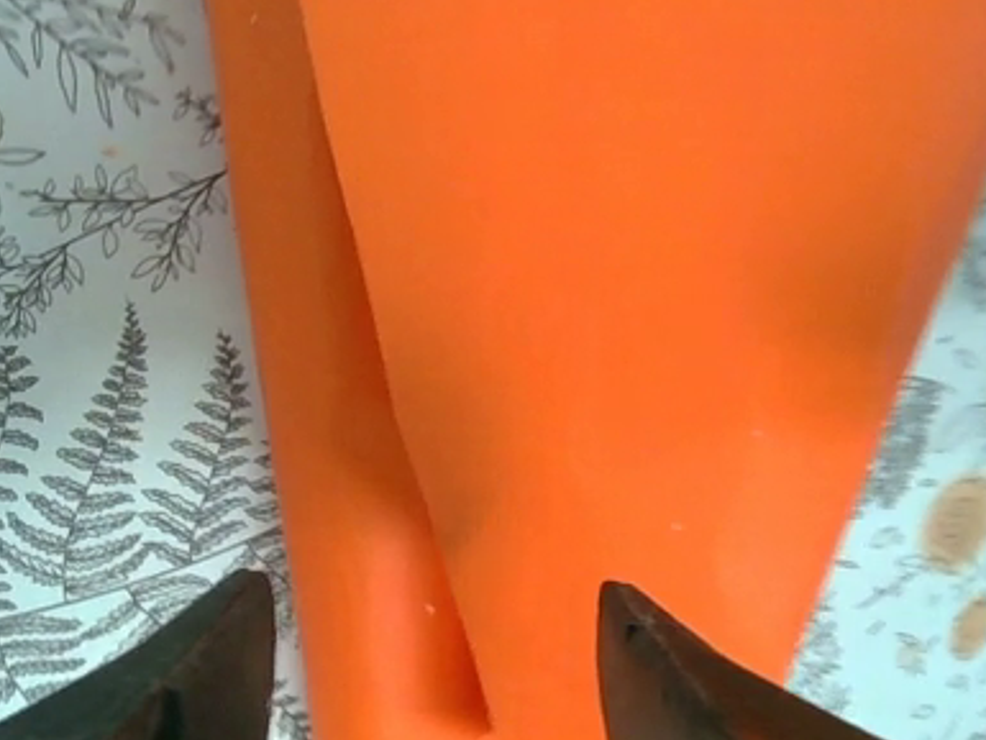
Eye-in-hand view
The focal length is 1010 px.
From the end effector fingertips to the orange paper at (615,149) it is 8.3 centimetres.
